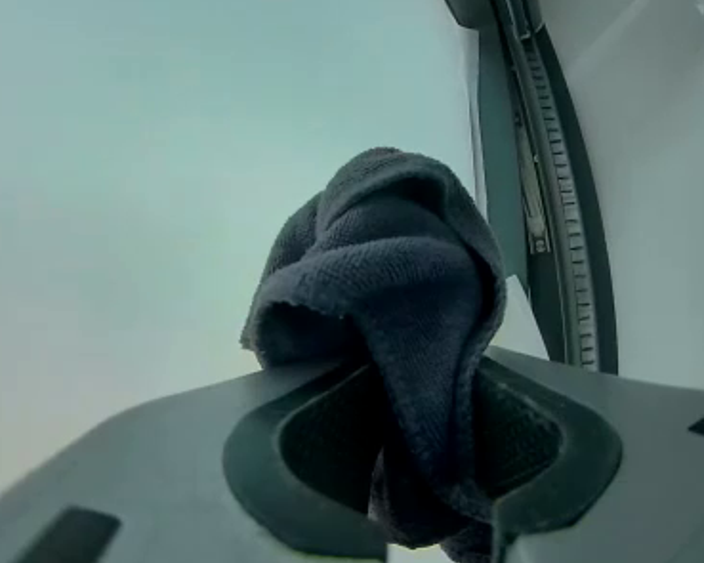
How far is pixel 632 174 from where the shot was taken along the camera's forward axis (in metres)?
0.224

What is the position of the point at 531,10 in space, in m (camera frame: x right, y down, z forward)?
(0.216, -0.336, 0.211)

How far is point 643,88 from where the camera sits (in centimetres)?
18.9

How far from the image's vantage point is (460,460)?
0.097 meters

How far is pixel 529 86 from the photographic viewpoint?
25.1 centimetres

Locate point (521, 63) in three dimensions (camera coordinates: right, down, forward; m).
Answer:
(0.210, -0.271, 0.252)

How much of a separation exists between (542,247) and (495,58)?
0.260 meters

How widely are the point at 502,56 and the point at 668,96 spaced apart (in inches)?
9.24

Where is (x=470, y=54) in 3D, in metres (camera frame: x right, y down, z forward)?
(0.149, -0.299, 0.281)

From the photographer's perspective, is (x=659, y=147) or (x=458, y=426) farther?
(x=659, y=147)

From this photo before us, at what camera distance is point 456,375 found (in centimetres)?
9.0

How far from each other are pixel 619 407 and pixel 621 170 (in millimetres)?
352

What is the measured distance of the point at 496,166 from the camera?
0.285 m

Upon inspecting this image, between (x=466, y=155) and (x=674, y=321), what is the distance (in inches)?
12.63

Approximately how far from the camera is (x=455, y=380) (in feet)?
0.298

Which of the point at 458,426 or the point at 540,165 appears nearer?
the point at 458,426

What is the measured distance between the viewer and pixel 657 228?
0.214m

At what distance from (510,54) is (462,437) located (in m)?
0.422

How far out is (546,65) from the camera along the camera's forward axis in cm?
24.5

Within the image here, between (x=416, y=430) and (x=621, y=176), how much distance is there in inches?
14.39
